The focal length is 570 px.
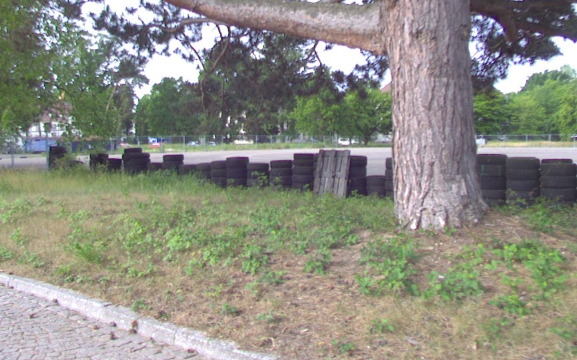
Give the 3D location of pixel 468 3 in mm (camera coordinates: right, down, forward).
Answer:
(1890, -1814, 6021)

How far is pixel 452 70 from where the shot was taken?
588 centimetres

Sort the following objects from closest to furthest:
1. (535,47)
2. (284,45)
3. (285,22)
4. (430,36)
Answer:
(430,36)
(285,22)
(535,47)
(284,45)

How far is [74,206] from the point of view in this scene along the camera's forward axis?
34.4 feet

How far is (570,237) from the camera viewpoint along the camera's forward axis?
18.8 feet

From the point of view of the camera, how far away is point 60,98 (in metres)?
17.4

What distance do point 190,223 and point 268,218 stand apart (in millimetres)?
1182

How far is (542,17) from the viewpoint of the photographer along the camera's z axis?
808 centimetres

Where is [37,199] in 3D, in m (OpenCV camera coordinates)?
(-5.26, 0.39, 11.78)

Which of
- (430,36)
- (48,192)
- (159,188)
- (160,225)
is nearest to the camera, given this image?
(430,36)

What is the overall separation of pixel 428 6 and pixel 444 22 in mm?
229

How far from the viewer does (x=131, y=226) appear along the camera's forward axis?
820 centimetres

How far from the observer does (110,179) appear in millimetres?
16832

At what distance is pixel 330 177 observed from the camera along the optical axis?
13.4 meters

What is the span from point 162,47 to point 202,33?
2.29 metres

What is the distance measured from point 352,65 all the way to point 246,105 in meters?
2.51

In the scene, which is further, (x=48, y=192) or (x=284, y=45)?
(x=48, y=192)

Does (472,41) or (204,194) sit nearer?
(472,41)

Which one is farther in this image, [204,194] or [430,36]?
[204,194]

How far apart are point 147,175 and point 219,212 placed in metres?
7.86

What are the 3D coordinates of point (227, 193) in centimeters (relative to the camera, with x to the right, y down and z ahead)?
(-142, 30, 1311)

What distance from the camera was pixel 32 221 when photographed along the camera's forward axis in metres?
8.58

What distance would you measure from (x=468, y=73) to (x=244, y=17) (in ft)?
11.0
